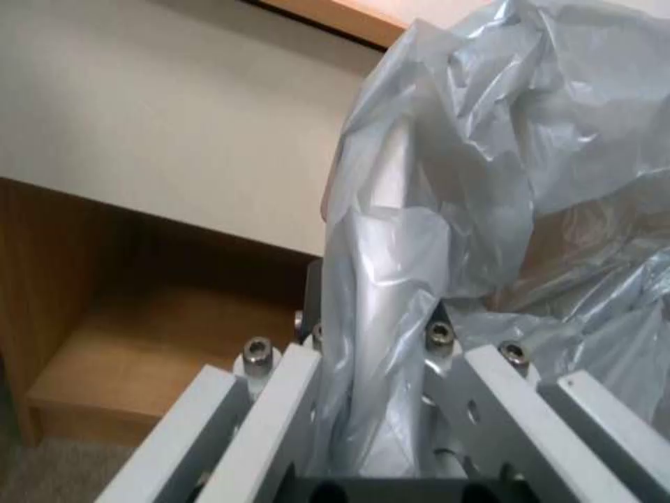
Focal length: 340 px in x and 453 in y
depth reading for the spot at (137, 140) (centimeters):
26.6
depth reading for the spot at (109, 86) (centimeters):
24.9
depth reading for the spot at (276, 290) (centimeters):
60.3
depth reading for the spot at (166, 138) (centimeters):
26.7
depth reading for the spot at (53, 201) (centimeters):
36.9
depth reading for the spot at (179, 365) (centimeters):
45.3
